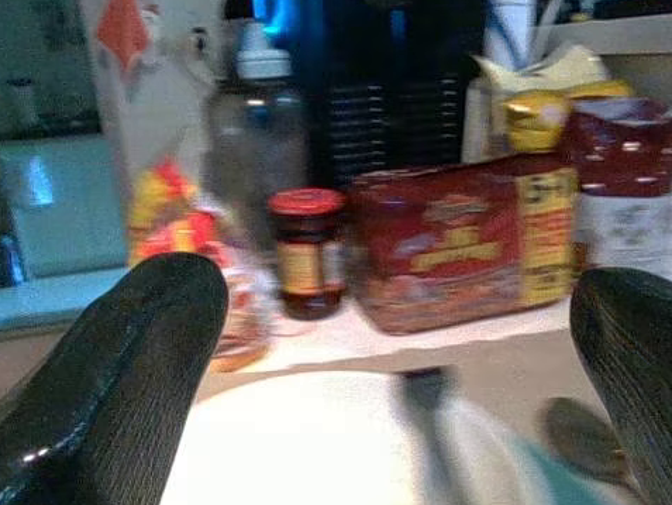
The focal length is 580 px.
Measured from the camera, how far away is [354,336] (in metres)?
0.491

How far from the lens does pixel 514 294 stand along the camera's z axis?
0.492 meters

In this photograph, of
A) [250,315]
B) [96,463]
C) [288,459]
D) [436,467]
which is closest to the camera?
[96,463]

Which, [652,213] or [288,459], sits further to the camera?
[652,213]

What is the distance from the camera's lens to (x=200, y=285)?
0.306ft

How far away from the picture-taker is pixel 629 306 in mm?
84

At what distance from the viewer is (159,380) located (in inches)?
3.01

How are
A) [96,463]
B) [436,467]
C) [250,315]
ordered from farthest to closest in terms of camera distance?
[250,315] → [436,467] → [96,463]

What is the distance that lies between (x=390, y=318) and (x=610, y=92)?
328 millimetres

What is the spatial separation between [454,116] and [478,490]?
1.681 ft

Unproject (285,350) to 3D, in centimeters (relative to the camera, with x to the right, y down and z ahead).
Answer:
(-4.2, 8.1, 48.0)

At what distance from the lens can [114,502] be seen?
6.6cm

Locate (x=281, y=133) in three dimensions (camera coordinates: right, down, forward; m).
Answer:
(-0.051, -0.111, 0.528)

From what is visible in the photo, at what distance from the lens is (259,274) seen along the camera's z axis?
45.8 cm

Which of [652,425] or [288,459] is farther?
[288,459]

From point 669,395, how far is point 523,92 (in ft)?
1.787

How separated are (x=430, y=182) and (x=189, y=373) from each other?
0.397 m

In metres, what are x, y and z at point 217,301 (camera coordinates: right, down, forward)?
(-0.020, 0.008, 0.100)

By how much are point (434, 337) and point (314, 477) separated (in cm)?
22.1

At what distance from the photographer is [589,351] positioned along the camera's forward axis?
0.097 meters

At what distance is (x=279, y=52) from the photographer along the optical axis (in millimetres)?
517

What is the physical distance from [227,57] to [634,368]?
19.15 inches

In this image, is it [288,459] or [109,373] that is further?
[288,459]
